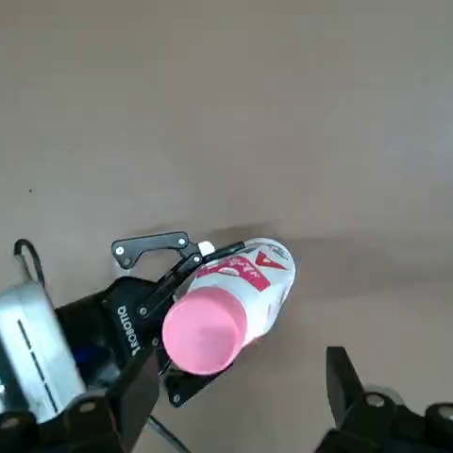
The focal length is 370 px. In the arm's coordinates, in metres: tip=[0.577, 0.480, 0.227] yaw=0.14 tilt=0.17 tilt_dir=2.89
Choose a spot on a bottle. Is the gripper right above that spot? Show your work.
Bottle: pixel (230, 306)
Going straight down, the gripper lands at: (257, 331)
Offset right in the image ≈ -0.010 m
Offset up in the image ≈ 0.018 m
Image right, in the arm's axes = (cos(yaw), sin(yaw)) = (cos(0.14), sin(0.14)) = (0.990, 0.140)
Image up, in the arm's axes = (-sin(yaw), cos(yaw)) = (-0.140, 0.990)
Move = offset right × image right + offset up × image up = -0.010 × (0.990, 0.140) + 0.018 × (-0.140, 0.990) = (-0.012, 0.016) m
Target = tip + move = (0.577, 0.480) + (-0.012, 0.016) = (0.565, 0.496) m
Distance to move = √((-0.012)² + 0.016²) = 0.02000 m
Lined up (within 0.02 m)? 0.02000 ≥ 0.02, so no
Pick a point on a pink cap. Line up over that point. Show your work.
Pink cap: pixel (205, 325)
Going straight down, the gripper lands at: (257, 331)
Offset right in the image ≈ -0.020 m
Offset up in the image ≈ 0.011 m
Image right, in the arm's axes = (cos(yaw), sin(yaw)) = (cos(0.14), sin(0.14)) = (0.990, 0.140)
Image up, in the arm's axes = (-sin(yaw), cos(yaw)) = (-0.140, 0.990)
Move = offset right × image right + offset up × image up = -0.020 × (0.990, 0.140) + 0.011 × (-0.140, 0.990) = (-0.021, 0.008) m
Target = tip + move = (0.577, 0.480) + (-0.021, 0.008) = (0.556, 0.488) m
Distance to move = √((-0.021)² + 0.008²) = 0.022 m
Lined up before moving (within 0.02 m)? 0.022 ≥ 0.02, so no
